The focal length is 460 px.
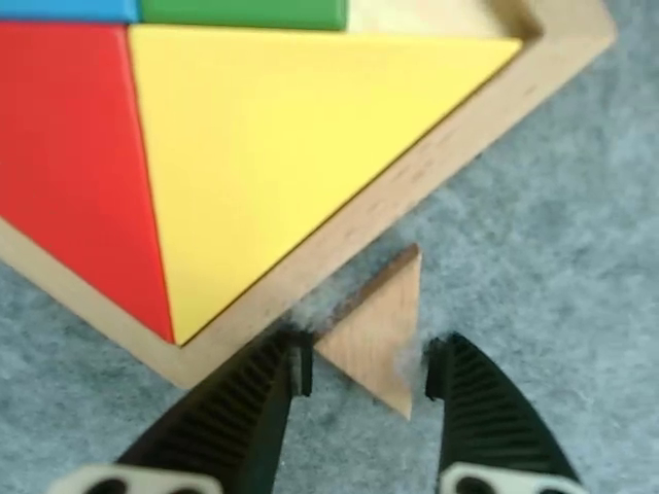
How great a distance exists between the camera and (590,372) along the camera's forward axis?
12.3 cm

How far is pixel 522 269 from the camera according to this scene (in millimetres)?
111

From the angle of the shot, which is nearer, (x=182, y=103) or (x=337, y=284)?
(x=182, y=103)

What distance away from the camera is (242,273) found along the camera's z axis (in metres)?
0.102

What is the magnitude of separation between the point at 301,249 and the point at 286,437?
6.5cm

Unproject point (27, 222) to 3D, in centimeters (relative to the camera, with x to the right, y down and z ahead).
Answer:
(-6.6, -0.5, 9.8)

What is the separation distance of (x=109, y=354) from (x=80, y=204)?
0.154 ft

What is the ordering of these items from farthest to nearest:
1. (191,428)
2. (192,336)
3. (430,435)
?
1. (430,435)
2. (192,336)
3. (191,428)

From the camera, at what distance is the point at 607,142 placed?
0.098 metres

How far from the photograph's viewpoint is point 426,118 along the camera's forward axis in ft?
0.287

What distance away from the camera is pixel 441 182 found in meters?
0.093

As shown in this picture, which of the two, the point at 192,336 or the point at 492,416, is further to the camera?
the point at 192,336

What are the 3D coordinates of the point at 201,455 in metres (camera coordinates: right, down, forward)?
(-0.024, 0.036, 0.080)

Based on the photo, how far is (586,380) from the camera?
0.124 metres

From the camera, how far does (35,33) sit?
0.082 m

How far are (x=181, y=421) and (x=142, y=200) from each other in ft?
0.145

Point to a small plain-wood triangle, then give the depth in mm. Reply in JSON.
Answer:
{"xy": [376, 329], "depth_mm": 113}

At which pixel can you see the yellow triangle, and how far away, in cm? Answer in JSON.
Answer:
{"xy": [300, 135], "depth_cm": 8.9}

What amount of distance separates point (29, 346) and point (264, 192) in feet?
0.267
